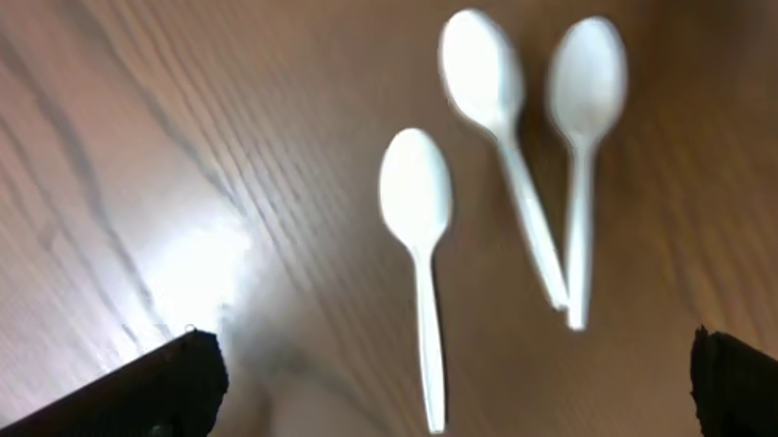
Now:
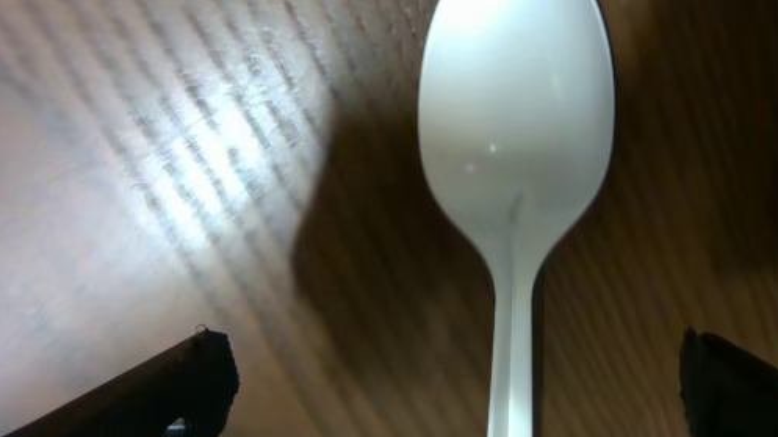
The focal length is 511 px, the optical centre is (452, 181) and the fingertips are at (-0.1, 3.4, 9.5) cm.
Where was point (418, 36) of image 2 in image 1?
[379, 170]
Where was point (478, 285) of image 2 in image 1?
[406, 261]
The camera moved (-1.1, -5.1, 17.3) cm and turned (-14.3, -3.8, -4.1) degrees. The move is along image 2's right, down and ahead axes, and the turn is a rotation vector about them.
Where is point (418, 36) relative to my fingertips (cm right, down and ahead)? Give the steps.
In image 1: (379, 170)
Lens distortion: small
With the camera's turn undone = (379, 170) rotated by (14.3, 3.8, 4.1) degrees = (417, 35)
Disparity in x = 417 - 418 = -1 px, too small to triangulate
Depth by eye ≈ 9.5 cm
Right of the camera = (x - centre x) · depth / focal length = (418 - 452) · 9.5 / 511 = -0.6 cm
Down from the camera = (y - centre y) · depth / focal length = (36 - 181) · 9.5 / 511 = -2.7 cm
Offset = (right, down, depth) - fingertips = (-0.6, -2.7, 9.5) - (-0.1, 3.4, 9.5) = (-0.5, -6.1, 0.0) cm
Between the fingers? no
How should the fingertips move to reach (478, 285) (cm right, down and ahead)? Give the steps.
In image 1: (406, 261)
Lens distortion: small
With the camera's turn undone = (406, 261) rotated by (14.3, 3.8, 4.1) degrees = (439, 130)
Disparity in y = 130 - 285 = -155 px
Pixels from centre = 130 - 181 = -51 px
Depth = (focal length · move down - pixels from centre · move ahead) / disparity = (511 · (-5.1) - (-51) · 17.3) / (-155) = (-2606.1 - (-882.3)) / (-155) = -1723.8 / (-155) = 11.1 cm
Right of the camera = (x - centre x) · depth / focal length = (478 - 452) · 11.1 / 511 = 0.6 cm
Down from the camera = (y - centre y) · depth / focal length = (285 - 181) · 11.1 / 511 = 2.3 cm
Offset = (right, down, depth) - fingertips = (0.6, 2.3, 11.1) - (-0.1, 3.4, 9.5) = (0.7, -1.1, 1.6) cm
Between the fingers? no
